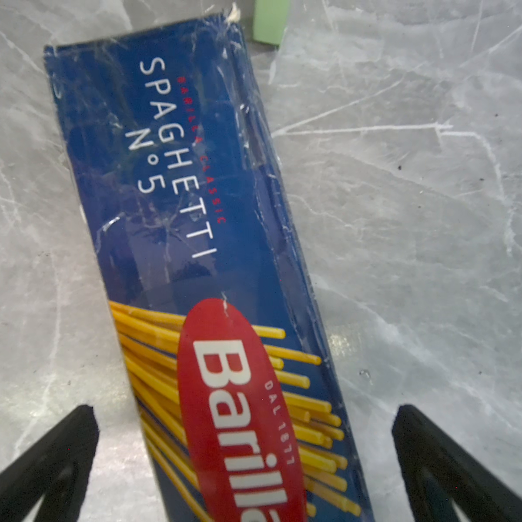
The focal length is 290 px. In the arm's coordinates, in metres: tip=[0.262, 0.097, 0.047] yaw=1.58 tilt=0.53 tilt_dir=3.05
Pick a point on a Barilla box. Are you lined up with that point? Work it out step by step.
Barilla box: at (167, 136)
Where the gripper would land: (245, 419)
Offset right in the picture ~ -0.026 m
Offset up in the picture ~ 0.087 m
Picture right, in the arm's axes = (cos(yaw), sin(yaw)) = (cos(1.58), sin(1.58)) = (-0.009, 1.000)
Picture up, in the arm's axes = (-sin(yaw), cos(yaw)) = (-1.000, -0.009)
Move = offset right * picture right + offset up * picture up = -0.026 * (-0.009, 1.000) + 0.087 * (-1.000, -0.009) = (-0.087, -0.027) m
Target = tip + move = (0.262, 0.097) + (-0.087, -0.027) = (0.175, 0.070) m
Length of the move = sqrt((-0.087)**2 + (-0.027)**2) = 0.091 m
Lined up (within 0.02 m)? 0.091 >= 0.02, so no
